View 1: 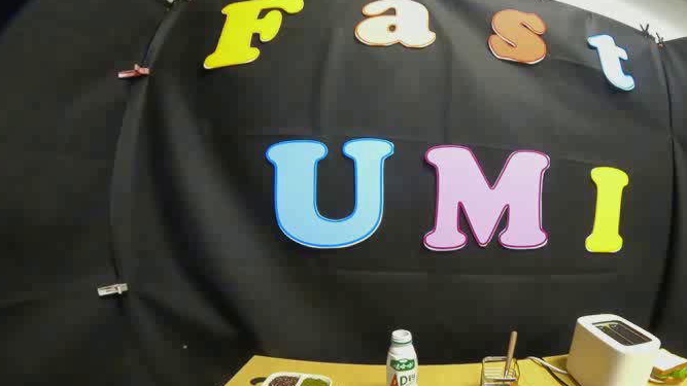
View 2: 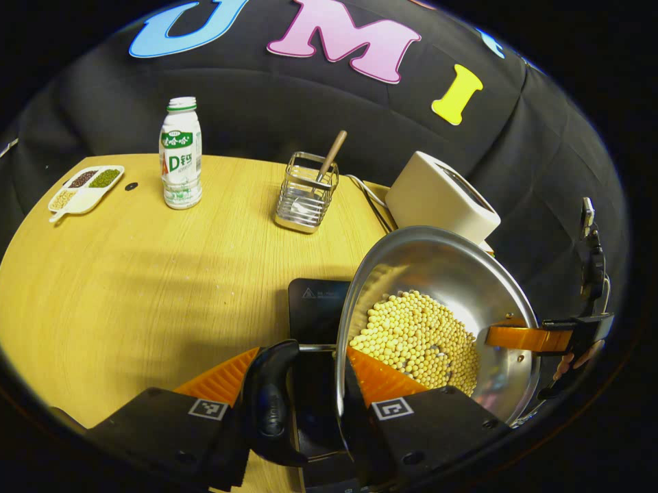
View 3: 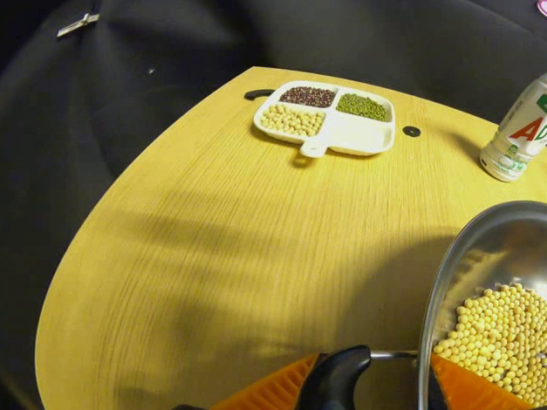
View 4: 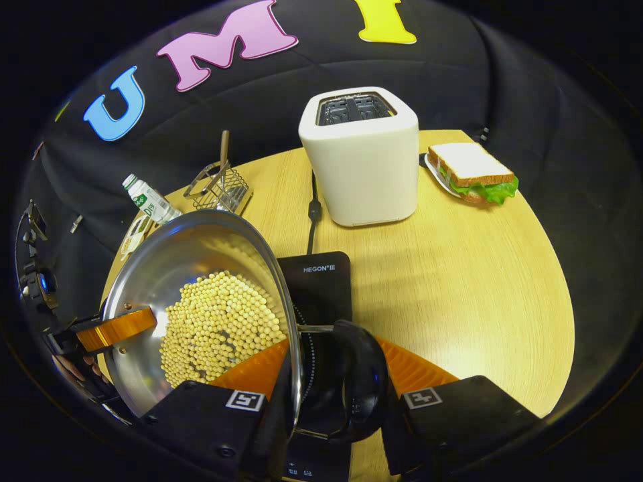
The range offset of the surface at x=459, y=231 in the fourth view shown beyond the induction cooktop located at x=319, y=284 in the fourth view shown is 3.4 cm.
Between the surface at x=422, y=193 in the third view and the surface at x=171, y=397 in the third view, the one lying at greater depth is the surface at x=422, y=193 in the third view.
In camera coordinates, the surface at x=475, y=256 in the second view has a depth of 21.9 cm.
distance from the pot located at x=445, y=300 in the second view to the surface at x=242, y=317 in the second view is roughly 24.3 cm
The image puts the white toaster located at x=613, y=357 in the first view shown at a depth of 38.2 cm.
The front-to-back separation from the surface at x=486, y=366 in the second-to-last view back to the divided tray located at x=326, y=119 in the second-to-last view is 18.3 cm.
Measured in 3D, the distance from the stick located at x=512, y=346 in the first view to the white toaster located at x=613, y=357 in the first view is 22.3 cm.
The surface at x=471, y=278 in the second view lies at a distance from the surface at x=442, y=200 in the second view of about 15.9 cm.
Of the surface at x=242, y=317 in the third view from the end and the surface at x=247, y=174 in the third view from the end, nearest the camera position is the surface at x=242, y=317 in the third view from the end.
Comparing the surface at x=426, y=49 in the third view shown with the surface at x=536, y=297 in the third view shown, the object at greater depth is the surface at x=426, y=49 in the third view shown.
